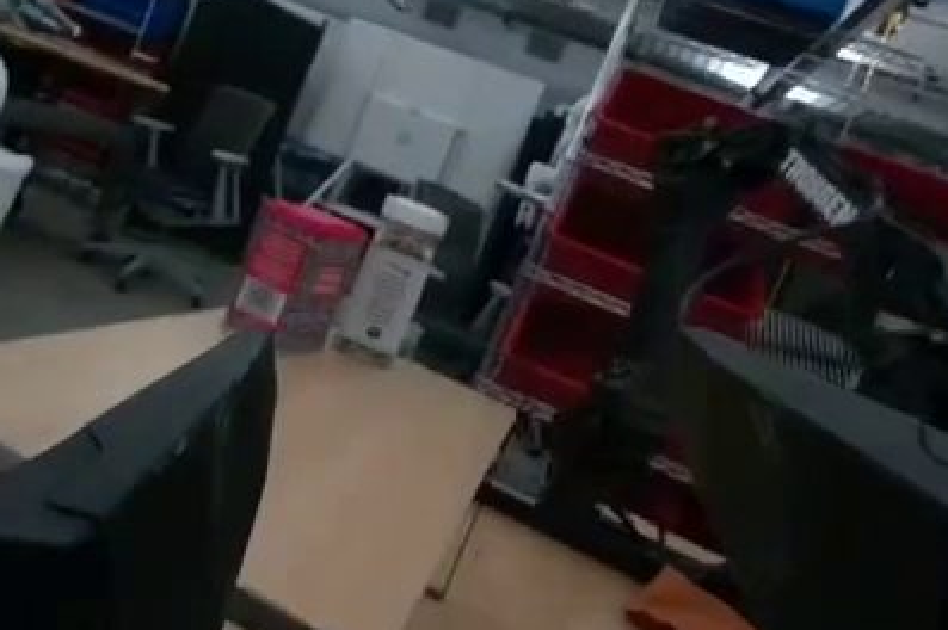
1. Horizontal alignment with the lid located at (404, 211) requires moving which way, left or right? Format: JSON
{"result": "left"}
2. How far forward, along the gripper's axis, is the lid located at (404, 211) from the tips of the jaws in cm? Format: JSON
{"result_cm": 38.2}
